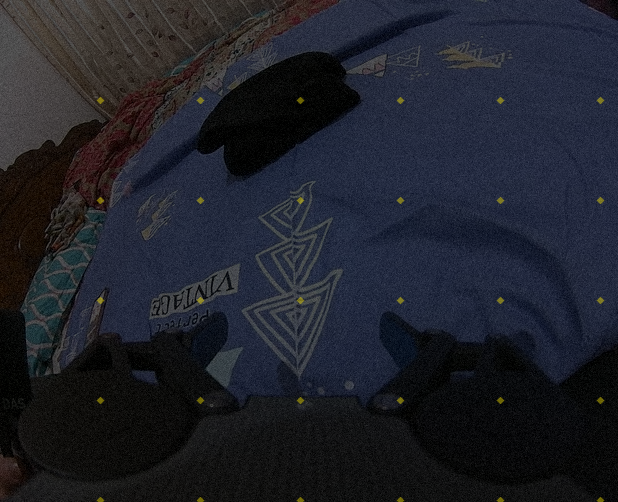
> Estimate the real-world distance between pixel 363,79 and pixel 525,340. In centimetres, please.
41.4
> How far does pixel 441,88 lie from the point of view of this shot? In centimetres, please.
26.9
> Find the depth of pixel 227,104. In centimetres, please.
40.3
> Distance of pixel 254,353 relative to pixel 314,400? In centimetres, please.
16.7
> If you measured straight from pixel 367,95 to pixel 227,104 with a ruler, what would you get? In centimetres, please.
21.8
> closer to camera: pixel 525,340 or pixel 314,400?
pixel 314,400
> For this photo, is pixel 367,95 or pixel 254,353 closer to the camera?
pixel 254,353
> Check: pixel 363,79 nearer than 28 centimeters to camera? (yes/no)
no
